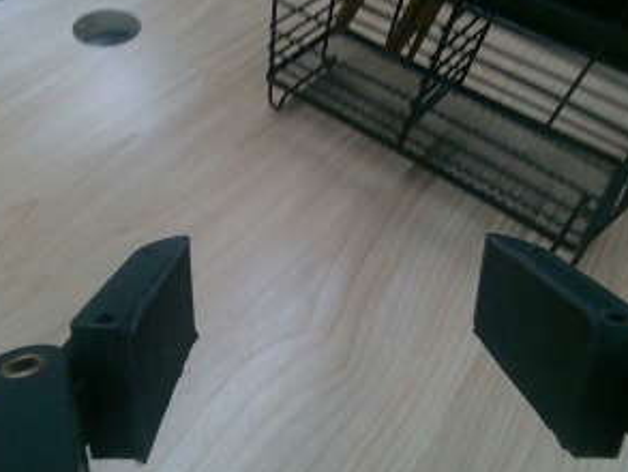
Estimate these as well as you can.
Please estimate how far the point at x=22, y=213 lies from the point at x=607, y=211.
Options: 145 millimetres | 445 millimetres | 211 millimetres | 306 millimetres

306 millimetres

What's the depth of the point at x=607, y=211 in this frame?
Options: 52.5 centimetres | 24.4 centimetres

24.4 centimetres

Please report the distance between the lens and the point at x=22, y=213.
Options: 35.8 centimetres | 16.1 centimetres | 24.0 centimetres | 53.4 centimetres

24.0 centimetres

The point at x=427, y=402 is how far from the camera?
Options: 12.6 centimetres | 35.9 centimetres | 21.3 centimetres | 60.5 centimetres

21.3 centimetres

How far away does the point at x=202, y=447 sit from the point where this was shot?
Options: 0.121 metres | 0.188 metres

0.188 metres

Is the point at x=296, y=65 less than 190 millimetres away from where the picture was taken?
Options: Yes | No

No

